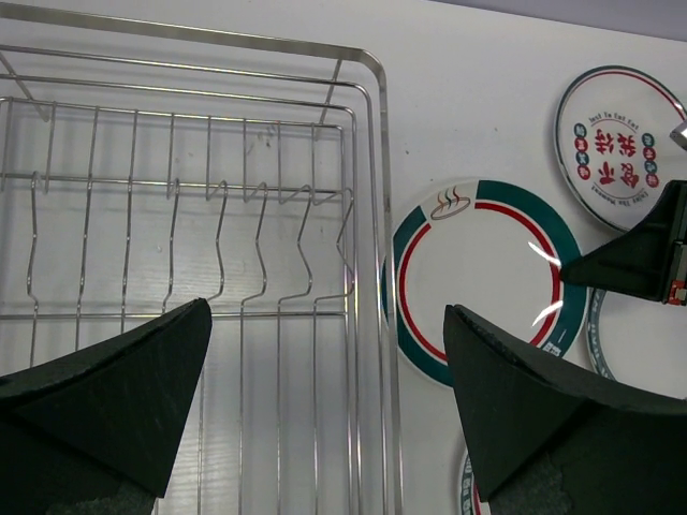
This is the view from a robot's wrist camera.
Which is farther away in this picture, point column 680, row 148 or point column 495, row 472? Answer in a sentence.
From the camera's viewpoint, the farther of point column 680, row 148 and point column 495, row 472 is point column 680, row 148.

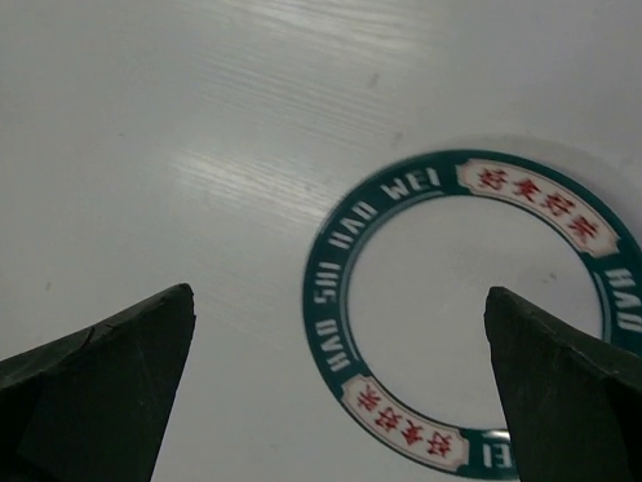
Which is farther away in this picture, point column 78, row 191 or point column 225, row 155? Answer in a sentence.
From the camera's viewpoint, the farther of point column 78, row 191 and point column 225, row 155 is point column 78, row 191.

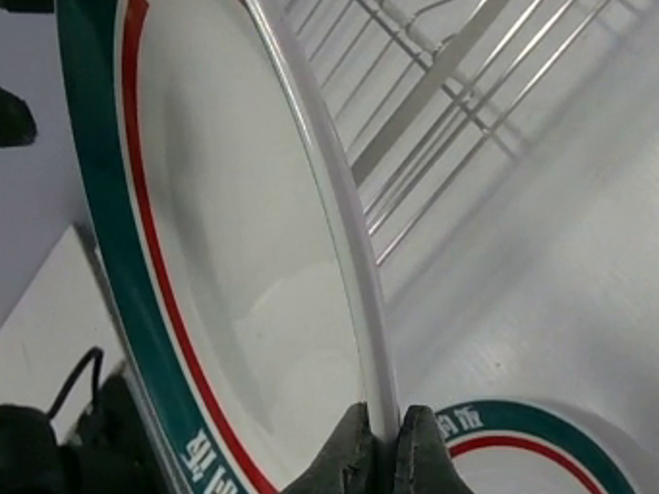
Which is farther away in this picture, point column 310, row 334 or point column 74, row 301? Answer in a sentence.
From the camera's viewpoint, the farther of point column 310, row 334 and point column 74, row 301 is point column 74, row 301.

